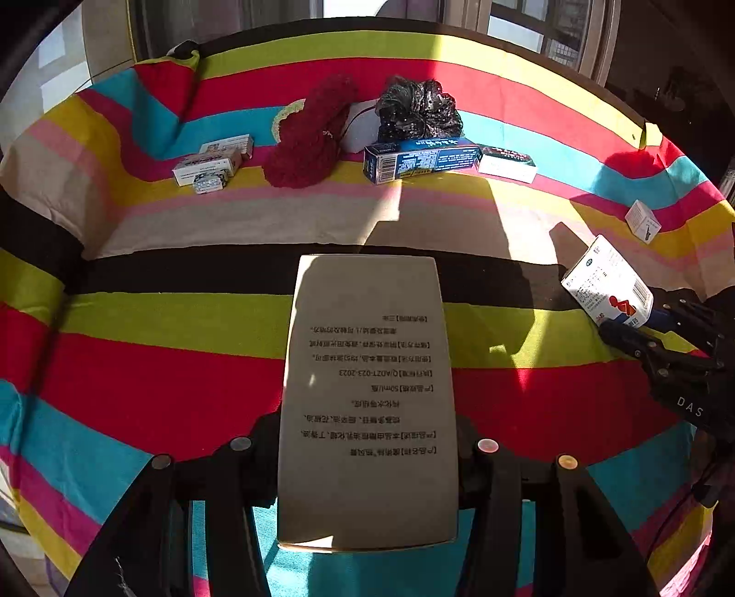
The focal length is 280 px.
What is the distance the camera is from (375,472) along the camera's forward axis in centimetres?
6.4

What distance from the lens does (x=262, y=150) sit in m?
0.288

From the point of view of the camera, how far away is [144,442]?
124mm

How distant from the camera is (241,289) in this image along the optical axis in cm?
18.5

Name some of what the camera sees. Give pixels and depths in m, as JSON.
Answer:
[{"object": "blue box", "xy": [421, 161], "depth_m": 0.245}, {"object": "tan carton", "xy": [368, 400], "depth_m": 0.075}]

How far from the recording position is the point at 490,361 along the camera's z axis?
0.162 m

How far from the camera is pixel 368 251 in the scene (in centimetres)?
20.6

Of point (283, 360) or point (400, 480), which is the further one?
point (283, 360)

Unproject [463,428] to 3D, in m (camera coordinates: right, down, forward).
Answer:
(0.032, 0.036, 0.084)

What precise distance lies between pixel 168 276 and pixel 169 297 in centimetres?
2.4

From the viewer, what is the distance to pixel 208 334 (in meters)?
0.165

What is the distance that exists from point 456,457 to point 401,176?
257 mm

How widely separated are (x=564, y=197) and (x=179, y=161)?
515 millimetres

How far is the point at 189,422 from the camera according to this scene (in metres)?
0.135

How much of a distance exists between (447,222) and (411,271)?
0.156m

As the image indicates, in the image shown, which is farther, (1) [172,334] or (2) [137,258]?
(2) [137,258]

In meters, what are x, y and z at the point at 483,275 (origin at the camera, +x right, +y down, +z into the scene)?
(0.089, -0.031, 0.198)

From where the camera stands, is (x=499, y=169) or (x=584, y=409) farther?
(x=499, y=169)
